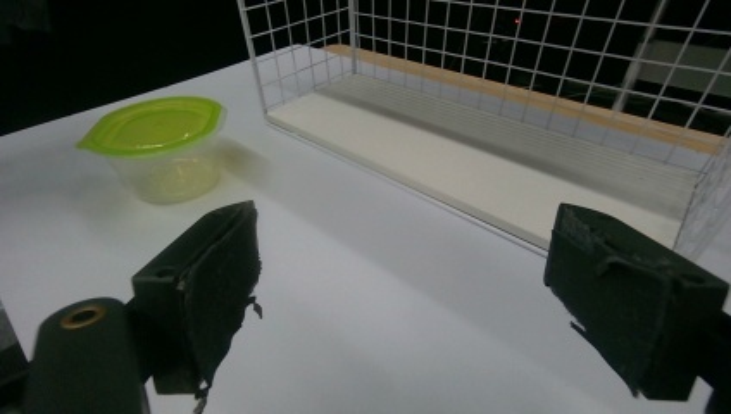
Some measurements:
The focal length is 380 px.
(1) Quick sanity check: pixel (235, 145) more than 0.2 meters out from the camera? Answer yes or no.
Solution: yes
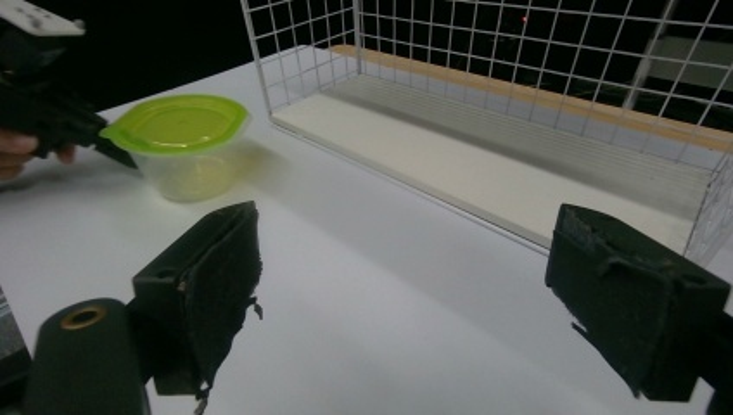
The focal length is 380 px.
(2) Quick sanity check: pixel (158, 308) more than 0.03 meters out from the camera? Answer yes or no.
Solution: yes
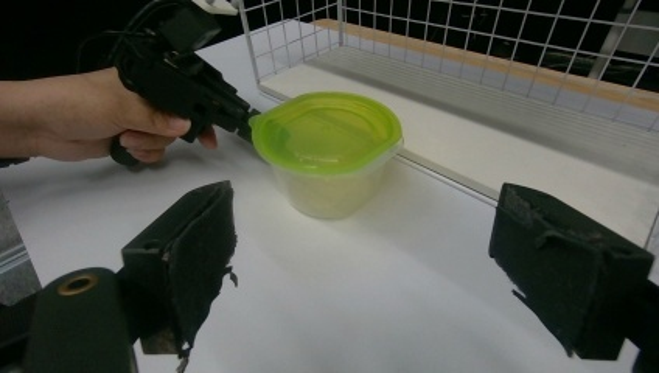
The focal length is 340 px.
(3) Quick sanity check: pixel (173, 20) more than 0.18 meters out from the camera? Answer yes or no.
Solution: yes
